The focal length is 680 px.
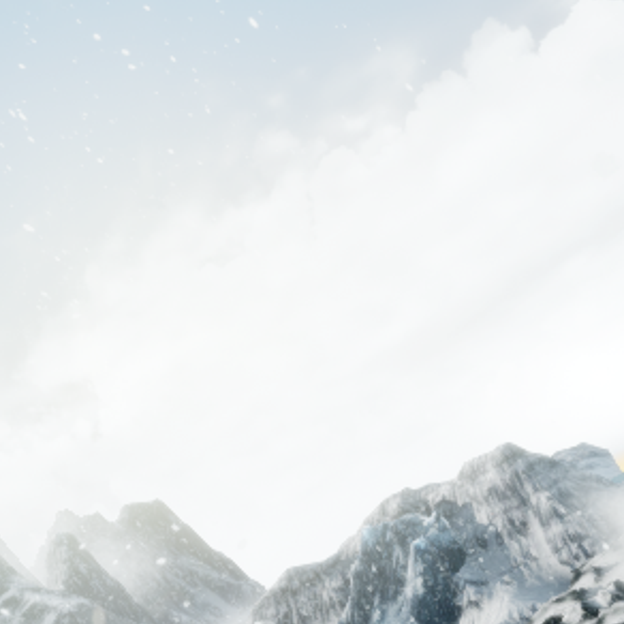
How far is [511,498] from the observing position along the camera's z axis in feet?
94.0

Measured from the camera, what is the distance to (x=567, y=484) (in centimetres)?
2800

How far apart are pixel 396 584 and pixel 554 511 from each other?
685cm

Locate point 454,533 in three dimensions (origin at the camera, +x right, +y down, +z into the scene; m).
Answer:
(5.57, 9.39, 29.59)

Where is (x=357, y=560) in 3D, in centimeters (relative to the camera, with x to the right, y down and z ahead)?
(176, 1122, 3068)

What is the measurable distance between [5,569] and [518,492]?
182 ft

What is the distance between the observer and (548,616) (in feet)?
66.8

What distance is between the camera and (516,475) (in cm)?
2923

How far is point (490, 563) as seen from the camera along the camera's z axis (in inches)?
1079

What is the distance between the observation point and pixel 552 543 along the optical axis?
26458mm

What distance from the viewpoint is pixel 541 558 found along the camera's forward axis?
1038 inches

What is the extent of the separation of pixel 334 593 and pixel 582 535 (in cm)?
1219

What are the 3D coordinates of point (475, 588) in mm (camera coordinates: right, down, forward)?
(5737, 10397, 26315)

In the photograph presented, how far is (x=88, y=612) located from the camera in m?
52.8

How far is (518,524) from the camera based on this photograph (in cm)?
2790
